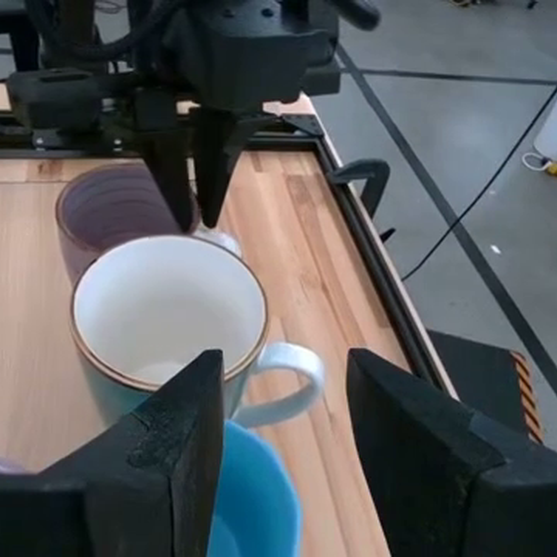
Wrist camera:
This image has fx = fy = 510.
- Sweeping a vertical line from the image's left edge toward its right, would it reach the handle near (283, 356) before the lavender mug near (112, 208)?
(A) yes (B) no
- B
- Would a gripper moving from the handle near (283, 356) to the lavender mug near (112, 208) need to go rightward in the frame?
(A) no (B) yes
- A
